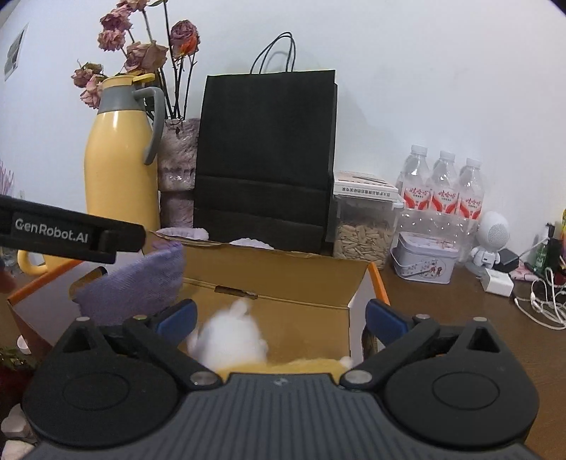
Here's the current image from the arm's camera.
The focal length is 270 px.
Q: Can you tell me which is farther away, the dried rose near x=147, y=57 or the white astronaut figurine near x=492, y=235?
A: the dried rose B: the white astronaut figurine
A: B: the white astronaut figurine
